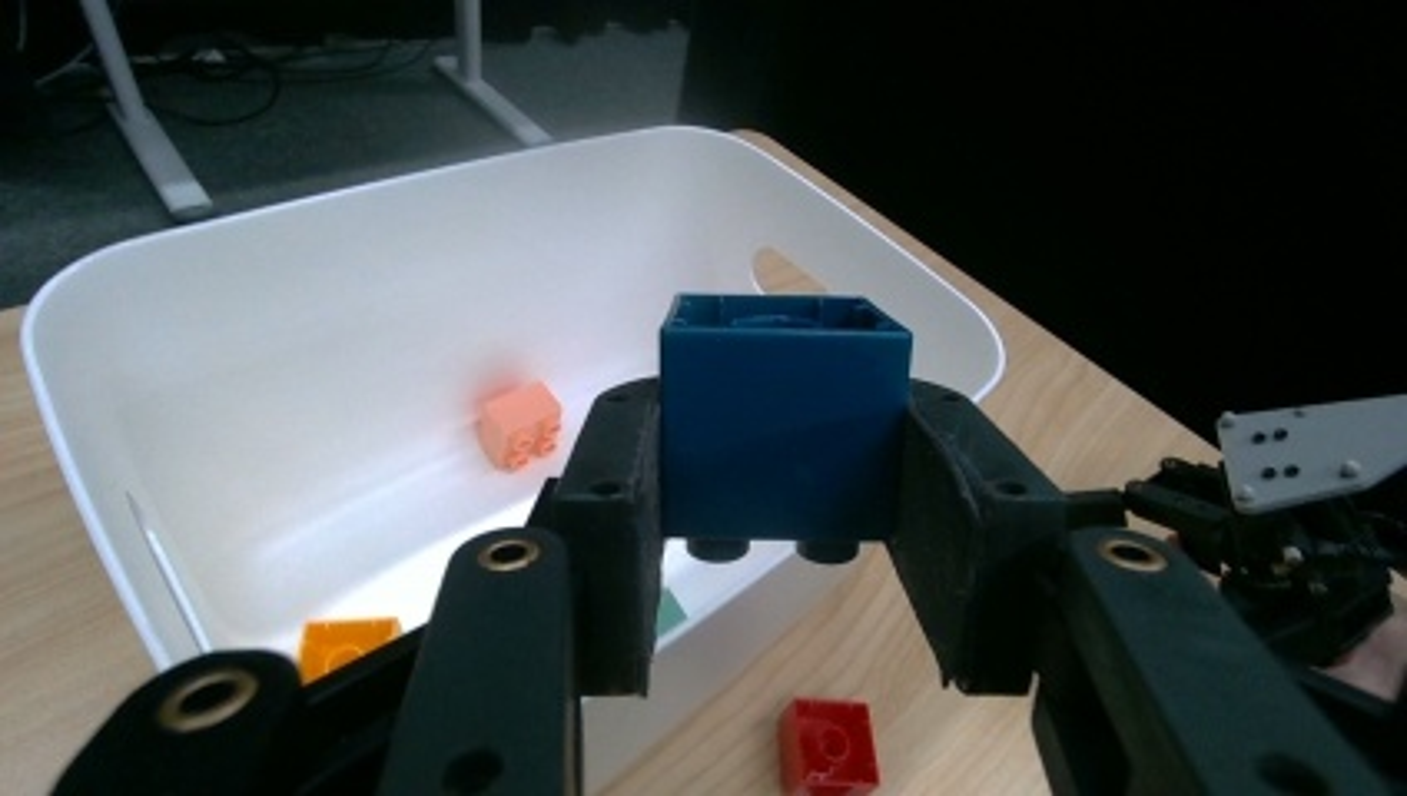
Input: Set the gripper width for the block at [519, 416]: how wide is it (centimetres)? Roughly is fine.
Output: I'd put it at 4 centimetres.
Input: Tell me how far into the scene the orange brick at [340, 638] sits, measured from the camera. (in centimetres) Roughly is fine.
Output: I'd estimate 26 centimetres.
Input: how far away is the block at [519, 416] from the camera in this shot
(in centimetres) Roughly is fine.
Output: 33 centimetres.
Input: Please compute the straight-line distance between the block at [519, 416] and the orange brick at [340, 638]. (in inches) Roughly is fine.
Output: Just about 5 inches.
